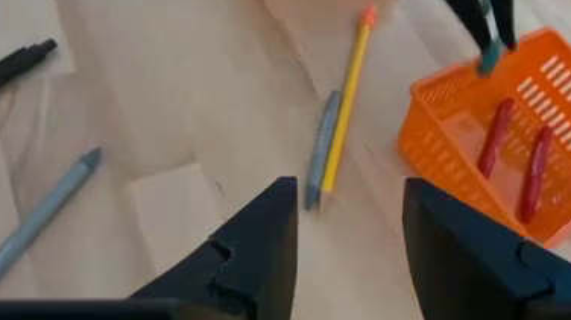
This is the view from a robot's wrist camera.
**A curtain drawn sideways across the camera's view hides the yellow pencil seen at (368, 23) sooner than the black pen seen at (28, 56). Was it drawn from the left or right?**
right

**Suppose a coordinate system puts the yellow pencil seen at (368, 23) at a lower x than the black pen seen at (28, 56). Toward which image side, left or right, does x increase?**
left

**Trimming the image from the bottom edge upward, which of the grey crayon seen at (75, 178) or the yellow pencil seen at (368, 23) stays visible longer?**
the yellow pencil

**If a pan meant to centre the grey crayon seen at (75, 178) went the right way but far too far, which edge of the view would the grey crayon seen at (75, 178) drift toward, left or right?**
right

